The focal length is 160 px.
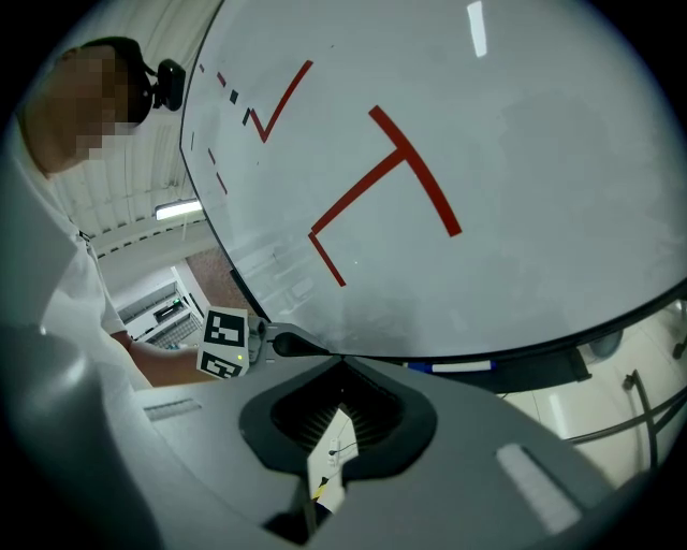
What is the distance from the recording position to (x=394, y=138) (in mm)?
102

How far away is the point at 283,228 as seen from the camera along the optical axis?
224 mm

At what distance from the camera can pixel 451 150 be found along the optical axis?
8.6 centimetres

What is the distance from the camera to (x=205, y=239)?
107.90 inches

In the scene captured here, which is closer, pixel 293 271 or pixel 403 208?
pixel 403 208

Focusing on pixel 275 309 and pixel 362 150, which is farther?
pixel 275 309

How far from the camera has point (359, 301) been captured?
21.0cm

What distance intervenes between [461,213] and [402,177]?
0.177 feet

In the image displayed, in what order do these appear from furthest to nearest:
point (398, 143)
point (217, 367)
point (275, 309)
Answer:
point (275, 309)
point (217, 367)
point (398, 143)

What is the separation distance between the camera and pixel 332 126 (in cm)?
12.0

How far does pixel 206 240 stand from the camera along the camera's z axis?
9.119ft

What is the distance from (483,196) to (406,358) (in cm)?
21.5

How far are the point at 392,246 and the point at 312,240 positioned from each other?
103 millimetres

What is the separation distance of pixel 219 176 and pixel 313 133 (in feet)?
0.947

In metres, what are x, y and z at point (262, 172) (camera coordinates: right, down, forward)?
(-0.118, -0.146, 0.195)

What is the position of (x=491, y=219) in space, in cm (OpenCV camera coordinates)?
(10.8, -4.0, 9.2)

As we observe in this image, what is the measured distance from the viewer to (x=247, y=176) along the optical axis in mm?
218

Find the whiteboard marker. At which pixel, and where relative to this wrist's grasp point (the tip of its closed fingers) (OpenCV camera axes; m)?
(457, 367), offset (0.137, 0.055, 0.043)
